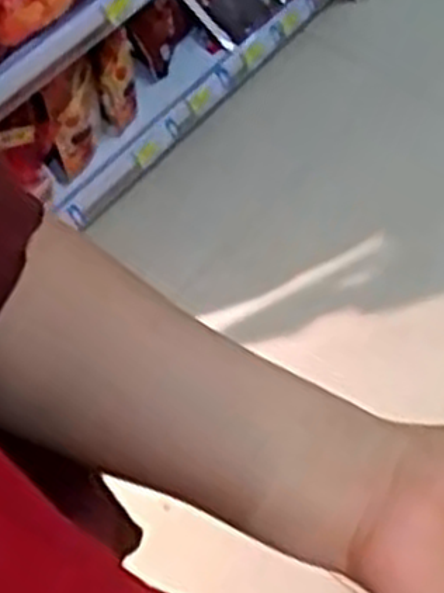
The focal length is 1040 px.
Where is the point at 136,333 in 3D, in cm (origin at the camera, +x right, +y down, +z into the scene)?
(-3.2, 1.4, 40.5)

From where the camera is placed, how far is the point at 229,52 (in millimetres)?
1812

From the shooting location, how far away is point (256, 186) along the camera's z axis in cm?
216.1

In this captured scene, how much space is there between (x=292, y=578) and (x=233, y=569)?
0.040 metres

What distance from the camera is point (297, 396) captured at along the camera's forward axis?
1.290 ft

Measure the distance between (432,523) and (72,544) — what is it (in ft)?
0.478

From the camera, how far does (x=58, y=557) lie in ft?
0.849

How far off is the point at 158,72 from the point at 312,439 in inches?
57.18

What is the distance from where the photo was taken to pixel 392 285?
1703 millimetres

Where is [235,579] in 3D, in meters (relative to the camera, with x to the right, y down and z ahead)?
(0.010, 0.185, 0.724)

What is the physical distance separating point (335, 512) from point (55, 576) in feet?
0.451

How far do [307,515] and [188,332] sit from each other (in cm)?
8.1

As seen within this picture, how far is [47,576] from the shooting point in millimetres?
257

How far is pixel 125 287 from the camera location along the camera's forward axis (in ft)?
1.360

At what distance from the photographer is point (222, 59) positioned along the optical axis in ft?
5.922

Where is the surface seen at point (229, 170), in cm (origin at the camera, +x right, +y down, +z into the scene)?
(1.6, -26.5, 217.7)

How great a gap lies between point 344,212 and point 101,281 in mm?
1727

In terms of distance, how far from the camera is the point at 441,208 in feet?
6.595
